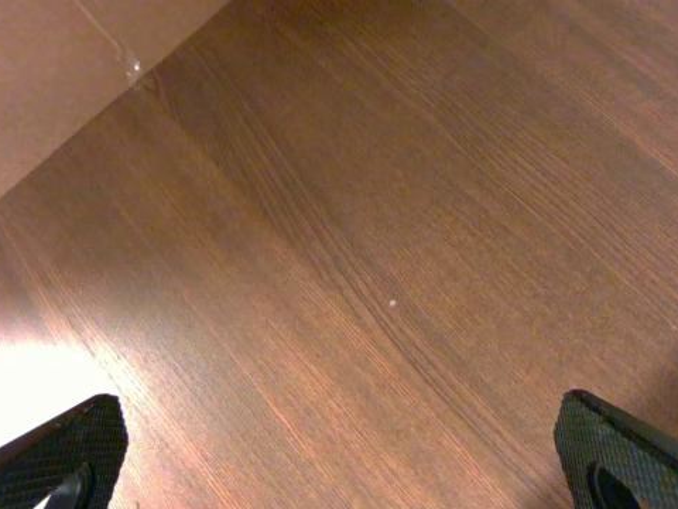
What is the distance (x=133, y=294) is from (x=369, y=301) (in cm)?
21.6

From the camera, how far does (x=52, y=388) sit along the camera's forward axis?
40.7cm

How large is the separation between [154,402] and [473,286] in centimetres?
28.6

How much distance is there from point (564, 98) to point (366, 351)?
0.285 m

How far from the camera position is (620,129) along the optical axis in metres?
0.391

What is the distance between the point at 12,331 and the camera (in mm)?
428

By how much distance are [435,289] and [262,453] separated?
0.193 metres

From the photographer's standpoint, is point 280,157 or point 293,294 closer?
point 293,294

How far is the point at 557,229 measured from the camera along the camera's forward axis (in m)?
0.377

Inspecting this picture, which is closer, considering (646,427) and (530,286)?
(646,427)

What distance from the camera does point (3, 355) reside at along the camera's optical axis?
16.64 inches

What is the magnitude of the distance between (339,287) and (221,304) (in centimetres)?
10.6

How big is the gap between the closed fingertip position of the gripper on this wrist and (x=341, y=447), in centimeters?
28.9

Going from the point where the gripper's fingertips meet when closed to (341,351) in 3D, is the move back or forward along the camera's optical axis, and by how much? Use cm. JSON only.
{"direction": "forward", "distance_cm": 28.3}

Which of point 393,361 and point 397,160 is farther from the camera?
point 397,160

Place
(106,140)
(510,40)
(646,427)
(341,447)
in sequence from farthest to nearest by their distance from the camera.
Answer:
(106,140)
(510,40)
(341,447)
(646,427)

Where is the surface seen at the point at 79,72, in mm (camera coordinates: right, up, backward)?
(-243, 170, -430)

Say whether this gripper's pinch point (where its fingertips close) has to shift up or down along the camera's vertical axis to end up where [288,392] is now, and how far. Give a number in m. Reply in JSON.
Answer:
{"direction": "down", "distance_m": 0.079}

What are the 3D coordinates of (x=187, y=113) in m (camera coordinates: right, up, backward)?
(-0.152, 0.141, -0.462)

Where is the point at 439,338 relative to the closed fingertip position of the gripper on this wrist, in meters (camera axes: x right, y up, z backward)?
(0.081, -0.034, -0.274)

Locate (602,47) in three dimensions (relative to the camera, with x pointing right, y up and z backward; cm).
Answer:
(24.2, 19.0, -41.4)

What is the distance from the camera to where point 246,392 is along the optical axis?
381 mm

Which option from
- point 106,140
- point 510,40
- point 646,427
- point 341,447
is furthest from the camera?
point 106,140

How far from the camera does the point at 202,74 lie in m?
0.472

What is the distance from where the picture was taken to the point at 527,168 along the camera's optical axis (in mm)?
395

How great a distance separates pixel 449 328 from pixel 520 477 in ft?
0.391

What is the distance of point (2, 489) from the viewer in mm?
63
